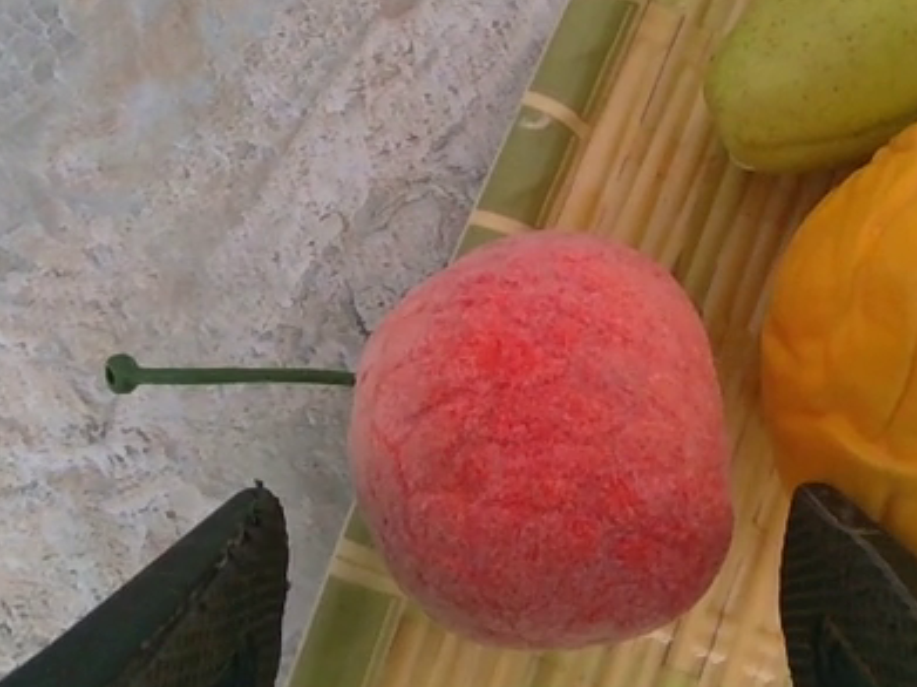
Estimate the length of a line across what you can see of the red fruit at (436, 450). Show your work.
True size ≈ 3.1 cm
Edges: (393, 311), (496, 643)
Size in the image = √((496 − 393)² + (643 − 311)²) = 348 px
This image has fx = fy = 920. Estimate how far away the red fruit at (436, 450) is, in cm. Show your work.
Distance from the camera = focal length × true size / size in the image = 920 × 3.1 / 348 = 8.2 cm
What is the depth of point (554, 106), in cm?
11.9
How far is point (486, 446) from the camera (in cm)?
7.7
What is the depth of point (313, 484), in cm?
12.1
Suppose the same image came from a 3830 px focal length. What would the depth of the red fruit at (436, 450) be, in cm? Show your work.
Distance from the camera = focal length × true size / size in the image = 3830 × 3.1 / 348 = 34.1 cm
